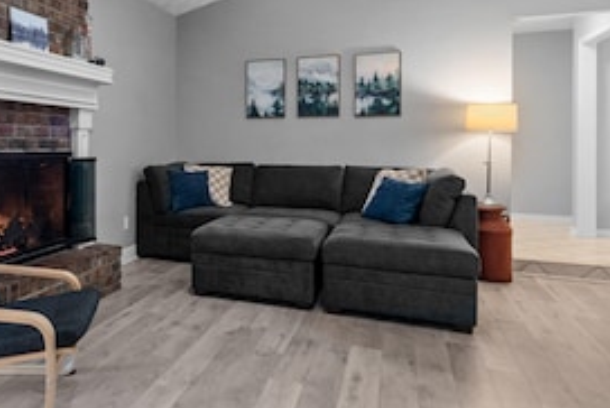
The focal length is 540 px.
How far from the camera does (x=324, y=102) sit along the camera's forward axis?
5795 mm

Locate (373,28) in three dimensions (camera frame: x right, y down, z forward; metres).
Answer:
(0.60, -1.78, 5.64)

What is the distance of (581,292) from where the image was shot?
4857 millimetres

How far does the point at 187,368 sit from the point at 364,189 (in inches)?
119

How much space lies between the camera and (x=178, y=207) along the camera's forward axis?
5037 mm

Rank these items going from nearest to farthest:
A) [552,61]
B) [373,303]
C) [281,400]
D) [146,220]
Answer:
[281,400]
[373,303]
[146,220]
[552,61]

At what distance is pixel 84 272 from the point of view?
3506mm

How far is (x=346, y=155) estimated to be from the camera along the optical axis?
19.1 feet

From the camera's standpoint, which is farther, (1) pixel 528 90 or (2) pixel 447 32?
(1) pixel 528 90

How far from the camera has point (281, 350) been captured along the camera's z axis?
3.15 meters

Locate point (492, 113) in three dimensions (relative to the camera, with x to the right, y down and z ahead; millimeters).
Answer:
(1485, -826, 5258)

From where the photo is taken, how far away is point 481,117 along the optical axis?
207 inches

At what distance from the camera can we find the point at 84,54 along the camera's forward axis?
3.69 meters

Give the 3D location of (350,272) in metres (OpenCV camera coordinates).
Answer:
(0.22, 0.42, 3.81)

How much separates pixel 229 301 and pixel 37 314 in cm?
213

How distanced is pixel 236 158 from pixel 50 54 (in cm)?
303

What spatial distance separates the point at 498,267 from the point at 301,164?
1.95m

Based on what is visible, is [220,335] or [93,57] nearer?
[220,335]

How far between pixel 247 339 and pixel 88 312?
48.1 inches

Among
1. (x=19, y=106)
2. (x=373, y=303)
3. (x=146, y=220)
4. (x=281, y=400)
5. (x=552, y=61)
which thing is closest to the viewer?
(x=281, y=400)

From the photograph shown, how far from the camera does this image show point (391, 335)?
141 inches

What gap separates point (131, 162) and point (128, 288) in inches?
55.8

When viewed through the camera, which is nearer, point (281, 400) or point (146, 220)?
point (281, 400)
